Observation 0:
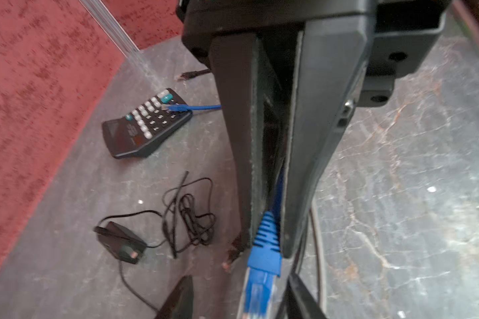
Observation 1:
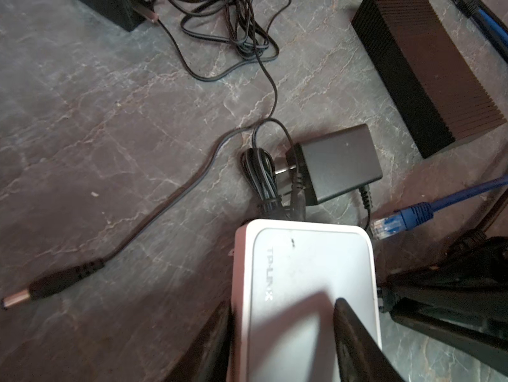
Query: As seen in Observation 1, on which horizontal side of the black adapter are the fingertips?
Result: left
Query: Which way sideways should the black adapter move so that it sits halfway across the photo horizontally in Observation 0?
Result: right
